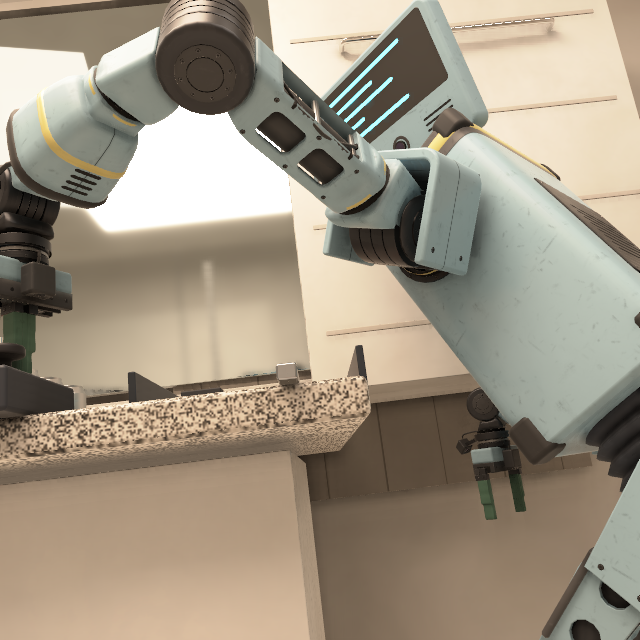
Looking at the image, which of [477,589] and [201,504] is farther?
[477,589]

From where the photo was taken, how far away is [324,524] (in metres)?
1.566

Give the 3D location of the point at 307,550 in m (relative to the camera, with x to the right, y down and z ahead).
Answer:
(-0.019, 0.354, 0.935)

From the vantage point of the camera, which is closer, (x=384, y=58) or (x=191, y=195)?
(x=384, y=58)

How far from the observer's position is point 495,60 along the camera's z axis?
4.737 feet

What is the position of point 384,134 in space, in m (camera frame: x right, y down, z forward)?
(0.113, -0.325, 1.067)

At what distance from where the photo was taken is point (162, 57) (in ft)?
1.886

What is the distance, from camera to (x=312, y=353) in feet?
4.164

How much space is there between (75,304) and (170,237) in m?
0.311

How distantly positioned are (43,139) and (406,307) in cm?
82.7

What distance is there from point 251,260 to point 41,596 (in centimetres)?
109.3

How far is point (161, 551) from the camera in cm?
71.2

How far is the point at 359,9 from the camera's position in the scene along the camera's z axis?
1479 millimetres

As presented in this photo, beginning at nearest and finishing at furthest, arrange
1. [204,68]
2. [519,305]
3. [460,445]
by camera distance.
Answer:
[204,68]
[519,305]
[460,445]

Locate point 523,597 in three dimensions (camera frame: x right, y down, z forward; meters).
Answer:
(0.509, 0.694, 1.523)

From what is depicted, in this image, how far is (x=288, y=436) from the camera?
0.810 metres

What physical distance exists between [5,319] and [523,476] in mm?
1331

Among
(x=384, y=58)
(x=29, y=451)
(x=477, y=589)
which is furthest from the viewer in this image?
(x=477, y=589)

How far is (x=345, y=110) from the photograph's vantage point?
111.9 centimetres

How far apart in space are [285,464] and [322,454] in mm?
839

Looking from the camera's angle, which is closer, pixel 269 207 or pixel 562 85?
pixel 562 85

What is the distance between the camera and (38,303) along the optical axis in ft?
2.329

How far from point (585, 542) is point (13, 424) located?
1.429 m
